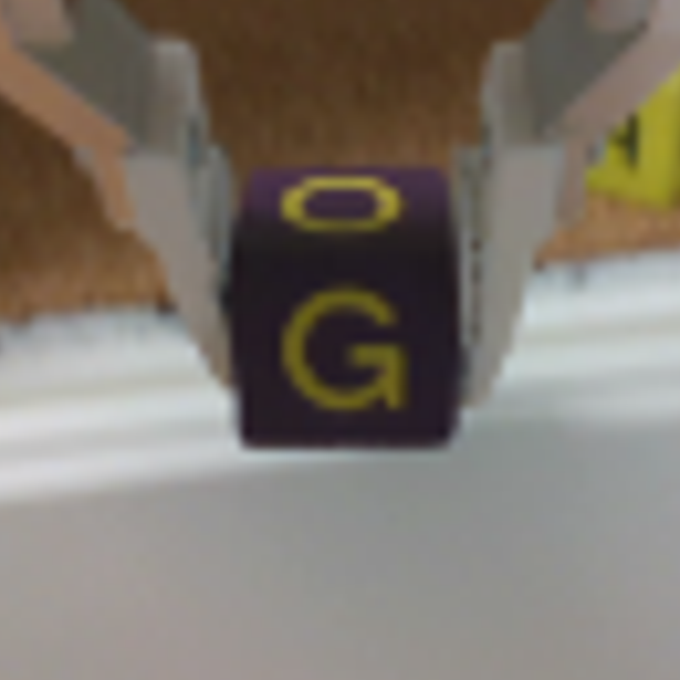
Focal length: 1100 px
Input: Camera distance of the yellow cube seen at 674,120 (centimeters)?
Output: about 25.3 centimeters
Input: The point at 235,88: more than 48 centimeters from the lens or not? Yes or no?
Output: no
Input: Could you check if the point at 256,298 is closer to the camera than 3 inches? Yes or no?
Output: no
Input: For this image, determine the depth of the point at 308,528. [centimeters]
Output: about 22.2 centimeters
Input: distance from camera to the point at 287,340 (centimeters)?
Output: about 17.3 centimeters
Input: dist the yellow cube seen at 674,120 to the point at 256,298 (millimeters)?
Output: about 132 millimeters
